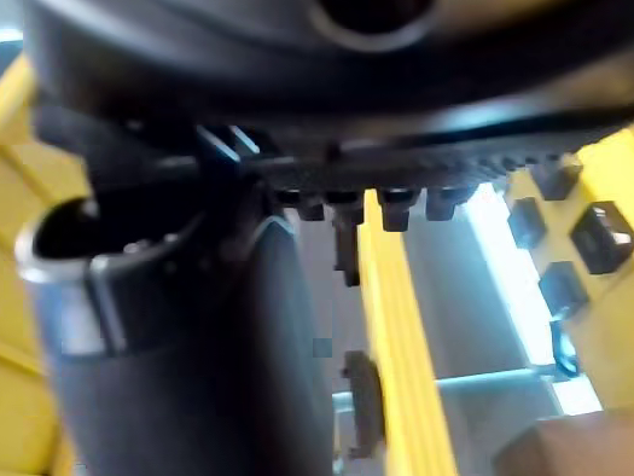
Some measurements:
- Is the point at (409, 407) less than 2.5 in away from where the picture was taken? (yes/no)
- no
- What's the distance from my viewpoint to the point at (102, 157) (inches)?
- 2.5 in
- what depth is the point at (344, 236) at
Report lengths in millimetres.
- 130 mm
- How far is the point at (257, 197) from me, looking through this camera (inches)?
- 2.7 in
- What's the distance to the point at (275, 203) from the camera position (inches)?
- 3.0 in
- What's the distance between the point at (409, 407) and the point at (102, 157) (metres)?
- 0.141 m
